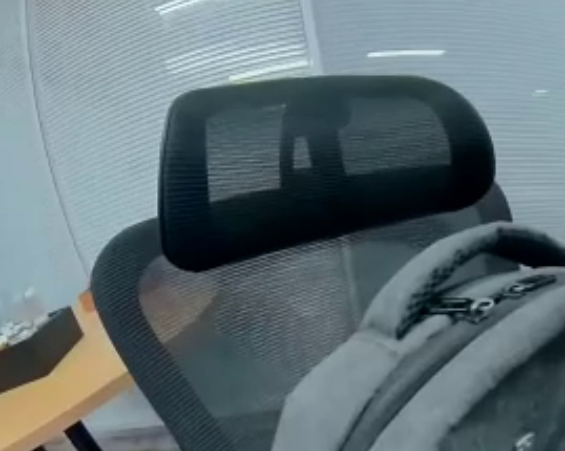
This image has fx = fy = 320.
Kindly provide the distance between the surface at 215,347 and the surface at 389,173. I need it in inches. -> Straight line: 10.1 in.
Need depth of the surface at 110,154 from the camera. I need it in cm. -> I'd say 126.3 cm.
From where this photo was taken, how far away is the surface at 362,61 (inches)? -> That's 42.8 in.
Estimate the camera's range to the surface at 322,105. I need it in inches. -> Close to 13.8 in.
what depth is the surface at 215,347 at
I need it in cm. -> The surface at 215,347 sits about 30.4 cm away.
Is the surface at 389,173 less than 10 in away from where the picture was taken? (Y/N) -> N
